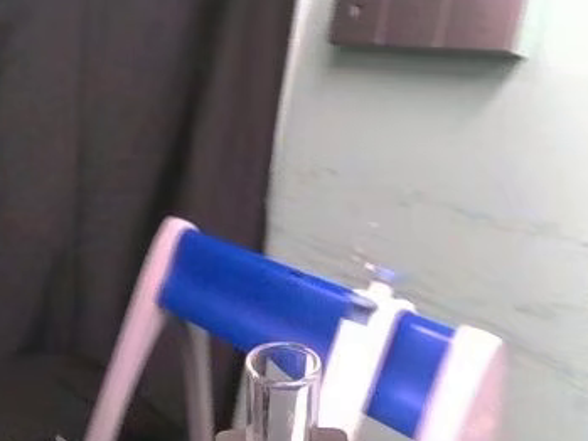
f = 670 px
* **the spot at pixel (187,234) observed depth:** 555 millimeters.
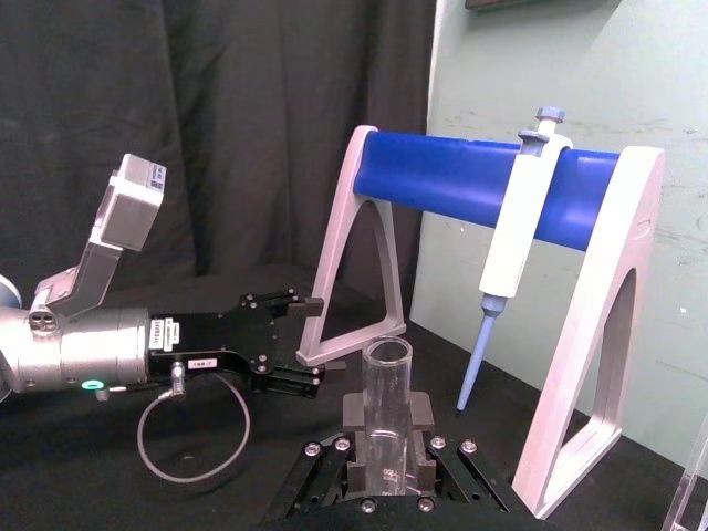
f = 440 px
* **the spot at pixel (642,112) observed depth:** 621 millimeters.
